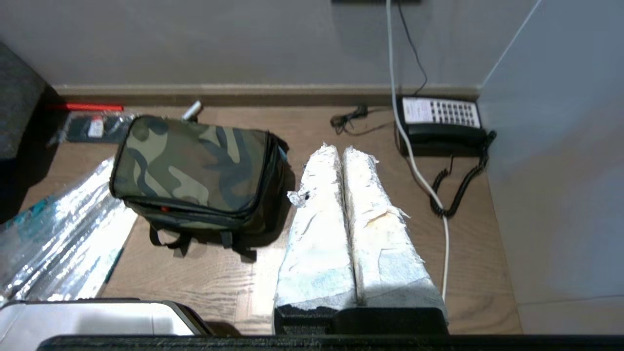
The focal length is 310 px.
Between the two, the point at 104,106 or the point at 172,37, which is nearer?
the point at 172,37

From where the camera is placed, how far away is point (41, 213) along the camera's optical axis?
728 millimetres

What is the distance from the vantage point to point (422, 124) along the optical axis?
78.8 centimetres

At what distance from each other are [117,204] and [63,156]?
257 mm

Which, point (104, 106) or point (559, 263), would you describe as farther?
point (104, 106)

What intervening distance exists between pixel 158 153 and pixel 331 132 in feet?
1.449

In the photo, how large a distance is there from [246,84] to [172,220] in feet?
1.334

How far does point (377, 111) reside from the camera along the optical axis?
2.942 ft

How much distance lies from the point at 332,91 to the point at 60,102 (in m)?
0.781

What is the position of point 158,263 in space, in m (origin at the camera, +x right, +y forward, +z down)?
(-0.363, 0.729, 0.202)

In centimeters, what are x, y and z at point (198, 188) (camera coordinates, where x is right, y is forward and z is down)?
(-23.0, 62.5, 2.2)

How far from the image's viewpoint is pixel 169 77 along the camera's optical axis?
817mm

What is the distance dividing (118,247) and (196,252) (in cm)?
18.3

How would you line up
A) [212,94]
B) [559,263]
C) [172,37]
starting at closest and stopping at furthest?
[559,263] → [172,37] → [212,94]

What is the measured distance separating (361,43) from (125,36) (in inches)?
20.86

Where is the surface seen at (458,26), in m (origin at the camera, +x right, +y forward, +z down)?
(0.306, 0.661, -0.320)

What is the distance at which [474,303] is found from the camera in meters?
0.678

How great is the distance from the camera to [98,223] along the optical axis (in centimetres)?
74.5

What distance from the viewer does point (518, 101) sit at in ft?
2.197

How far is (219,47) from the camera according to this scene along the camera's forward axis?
719 mm

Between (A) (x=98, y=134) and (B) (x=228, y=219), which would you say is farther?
(A) (x=98, y=134)

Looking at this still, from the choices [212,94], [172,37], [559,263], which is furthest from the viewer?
[212,94]

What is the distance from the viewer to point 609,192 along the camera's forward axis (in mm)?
451
